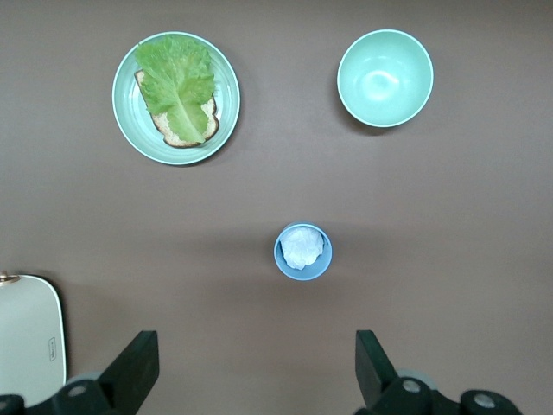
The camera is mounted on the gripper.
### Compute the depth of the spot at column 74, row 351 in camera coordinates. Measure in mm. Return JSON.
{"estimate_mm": 598}

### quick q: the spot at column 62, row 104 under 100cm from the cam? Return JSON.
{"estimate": true}

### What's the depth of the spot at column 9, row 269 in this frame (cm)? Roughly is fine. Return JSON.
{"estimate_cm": 58}

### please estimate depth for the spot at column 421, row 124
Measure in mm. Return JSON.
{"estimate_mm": 532}

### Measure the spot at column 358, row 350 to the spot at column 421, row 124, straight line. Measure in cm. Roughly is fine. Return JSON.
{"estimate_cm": 48}

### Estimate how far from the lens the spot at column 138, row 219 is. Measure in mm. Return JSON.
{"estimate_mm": 565}

